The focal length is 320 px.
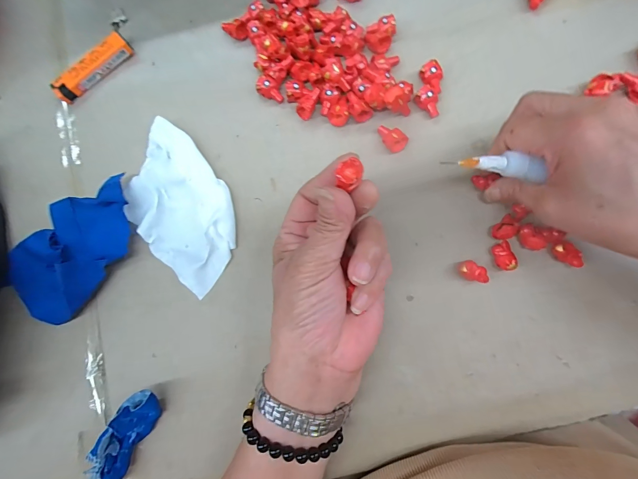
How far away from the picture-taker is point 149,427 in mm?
246

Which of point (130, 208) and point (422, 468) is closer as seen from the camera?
point (422, 468)

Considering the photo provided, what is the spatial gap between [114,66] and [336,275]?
0.297m

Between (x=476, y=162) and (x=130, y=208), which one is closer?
(x=476, y=162)

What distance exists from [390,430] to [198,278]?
7.35 inches

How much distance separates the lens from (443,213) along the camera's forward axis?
0.252 m

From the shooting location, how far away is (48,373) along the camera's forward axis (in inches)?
10.49

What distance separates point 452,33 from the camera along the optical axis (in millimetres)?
278

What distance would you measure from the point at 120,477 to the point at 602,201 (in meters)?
0.365

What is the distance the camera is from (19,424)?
0.861 feet

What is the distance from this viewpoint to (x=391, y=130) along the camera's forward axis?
25.8 cm

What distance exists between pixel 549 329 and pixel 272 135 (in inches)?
10.37

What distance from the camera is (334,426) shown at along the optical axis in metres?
0.202

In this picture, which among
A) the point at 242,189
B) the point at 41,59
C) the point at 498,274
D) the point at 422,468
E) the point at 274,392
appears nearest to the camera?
the point at 274,392

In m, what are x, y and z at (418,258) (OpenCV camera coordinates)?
(0.078, 0.015, 0.250)

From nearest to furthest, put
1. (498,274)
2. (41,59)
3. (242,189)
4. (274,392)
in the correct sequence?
(274,392)
(498,274)
(242,189)
(41,59)

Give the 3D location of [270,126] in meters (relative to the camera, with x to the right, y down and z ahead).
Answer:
(-0.042, -0.098, 0.279)

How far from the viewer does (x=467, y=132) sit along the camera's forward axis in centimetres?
26.0

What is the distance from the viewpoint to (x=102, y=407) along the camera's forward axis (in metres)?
0.254

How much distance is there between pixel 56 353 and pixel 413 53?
393mm

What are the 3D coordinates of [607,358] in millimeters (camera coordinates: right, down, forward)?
(204, 84, 228)

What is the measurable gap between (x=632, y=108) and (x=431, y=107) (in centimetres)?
12.2

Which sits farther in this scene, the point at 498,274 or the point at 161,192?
the point at 161,192
